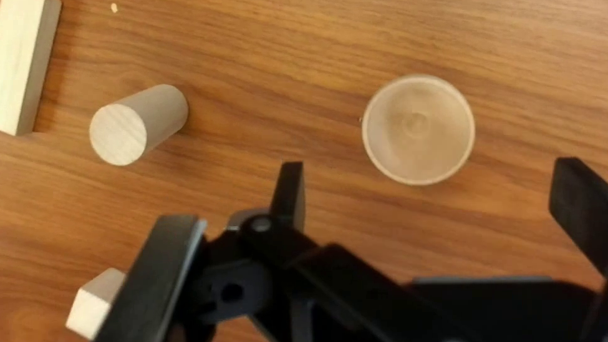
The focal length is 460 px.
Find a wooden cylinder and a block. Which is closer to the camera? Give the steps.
Wooden cylinder: pixel (135, 122), depth: about 23.3 cm
Block: pixel (29, 10), depth: about 28.4 cm
Depths: 23.3 < 28.4
Closer to the camera: wooden cylinder
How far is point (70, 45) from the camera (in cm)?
30.3
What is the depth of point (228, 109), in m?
0.29
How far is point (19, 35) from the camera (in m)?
0.29
